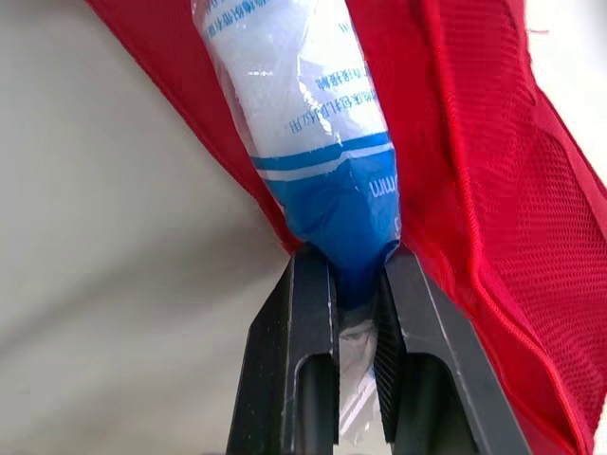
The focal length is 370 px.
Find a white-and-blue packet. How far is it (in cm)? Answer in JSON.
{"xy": [303, 114], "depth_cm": 6.9}
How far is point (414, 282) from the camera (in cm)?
6.9
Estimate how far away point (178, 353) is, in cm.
10.0
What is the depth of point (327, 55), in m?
0.069
